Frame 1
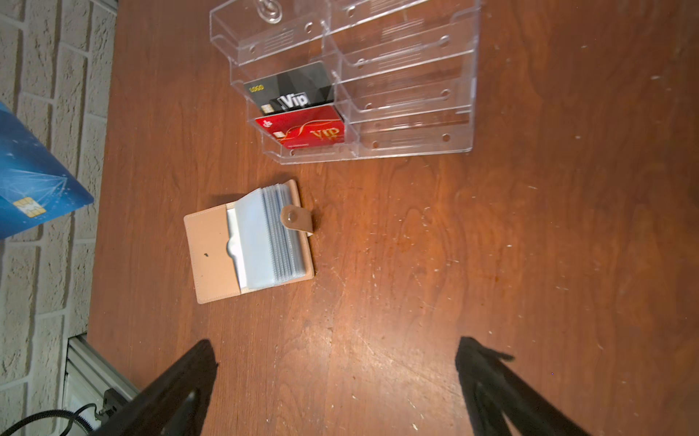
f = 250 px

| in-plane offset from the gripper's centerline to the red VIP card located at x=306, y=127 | 1 inch left; 2 inches up |
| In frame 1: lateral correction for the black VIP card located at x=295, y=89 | left |
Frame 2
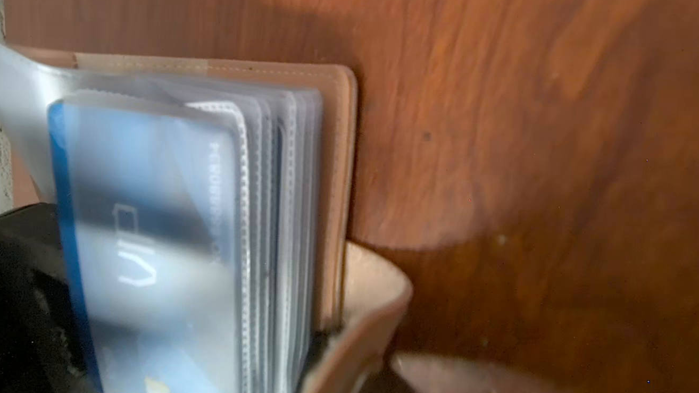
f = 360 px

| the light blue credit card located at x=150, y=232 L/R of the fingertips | left |
